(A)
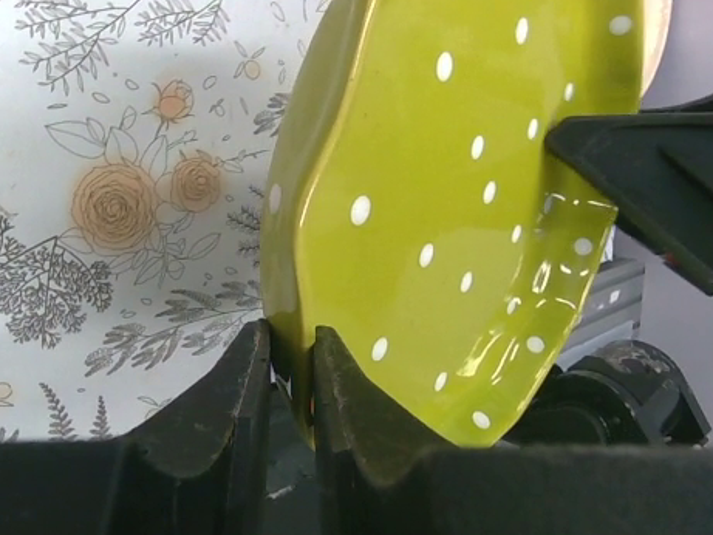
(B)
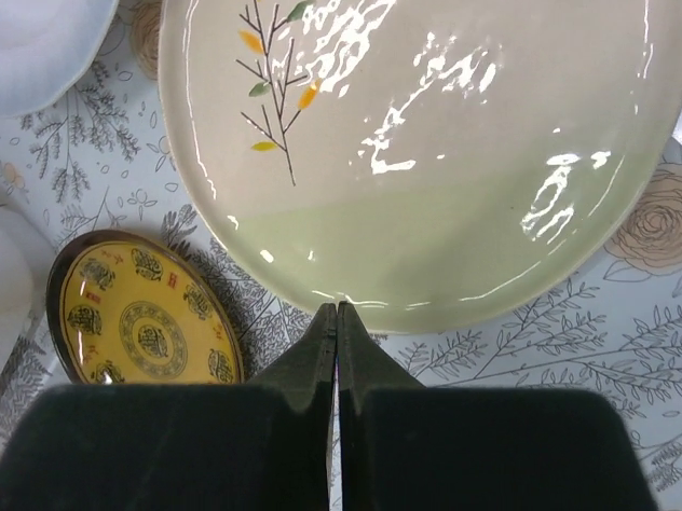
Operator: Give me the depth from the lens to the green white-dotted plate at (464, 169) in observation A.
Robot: 18.7 centimetres
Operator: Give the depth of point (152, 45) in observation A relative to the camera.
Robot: 26.0 centimetres
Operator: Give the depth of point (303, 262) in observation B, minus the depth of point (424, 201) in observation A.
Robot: 3.4 centimetres
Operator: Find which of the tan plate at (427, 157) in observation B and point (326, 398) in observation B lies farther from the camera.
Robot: The tan plate at (427, 157) in observation B
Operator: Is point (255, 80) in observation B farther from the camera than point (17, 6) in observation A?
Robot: No
